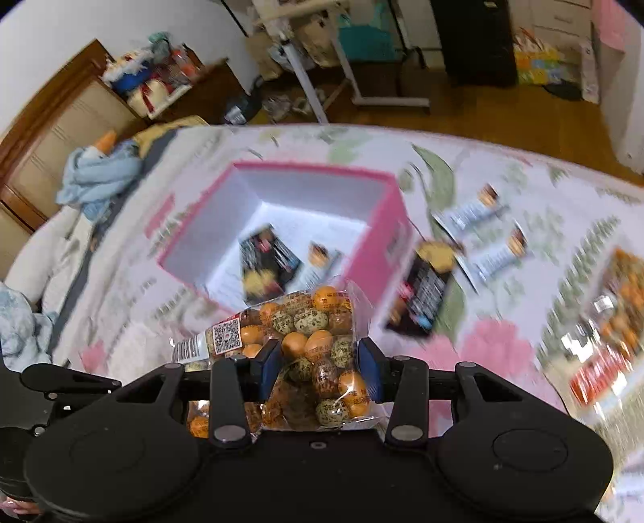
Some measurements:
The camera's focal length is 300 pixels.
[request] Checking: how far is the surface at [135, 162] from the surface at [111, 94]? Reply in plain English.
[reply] ~50.5 centimetres
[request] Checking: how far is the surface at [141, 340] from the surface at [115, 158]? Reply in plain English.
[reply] ~92.8 centimetres
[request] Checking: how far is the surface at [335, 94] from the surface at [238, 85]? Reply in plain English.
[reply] ~52.3 centimetres
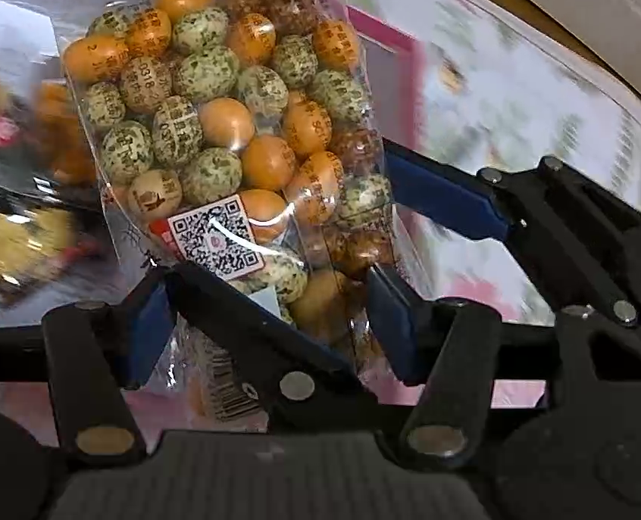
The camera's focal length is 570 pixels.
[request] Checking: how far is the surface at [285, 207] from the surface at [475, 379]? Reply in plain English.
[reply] ~8.2 centimetres
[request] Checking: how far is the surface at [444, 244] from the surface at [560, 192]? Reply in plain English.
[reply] ~23.8 centimetres
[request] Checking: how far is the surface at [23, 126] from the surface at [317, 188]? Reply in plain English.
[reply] ~18.2 centimetres
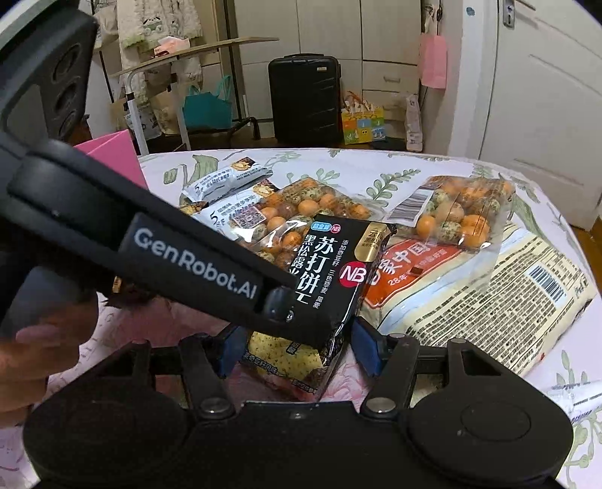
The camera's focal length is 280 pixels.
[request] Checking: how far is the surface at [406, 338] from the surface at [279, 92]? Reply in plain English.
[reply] ~149.9 centimetres
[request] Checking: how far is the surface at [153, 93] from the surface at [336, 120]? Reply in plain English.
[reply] ~106.0 centimetres
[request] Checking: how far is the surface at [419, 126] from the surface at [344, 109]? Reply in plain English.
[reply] ~44.9 centimetres
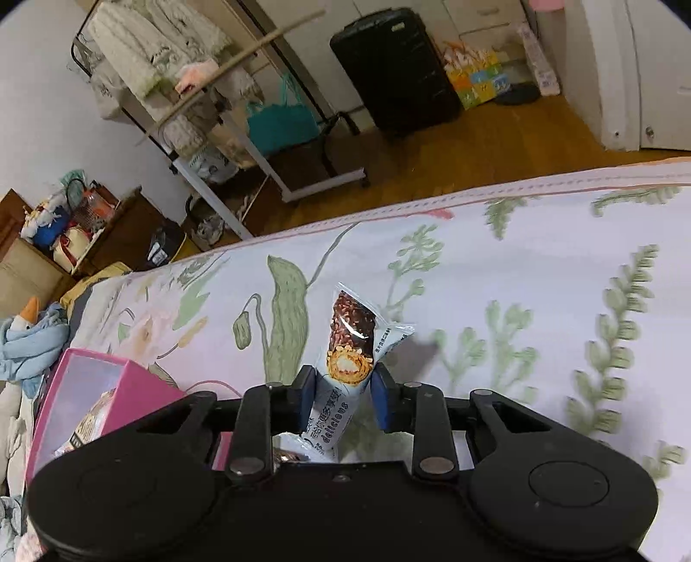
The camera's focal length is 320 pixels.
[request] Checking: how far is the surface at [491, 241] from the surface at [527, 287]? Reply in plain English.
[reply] ~5.0 centimetres
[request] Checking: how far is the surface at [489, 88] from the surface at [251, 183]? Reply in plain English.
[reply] ~125.5 centimetres
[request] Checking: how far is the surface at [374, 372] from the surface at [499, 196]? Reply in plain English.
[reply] ~19.5 centimetres
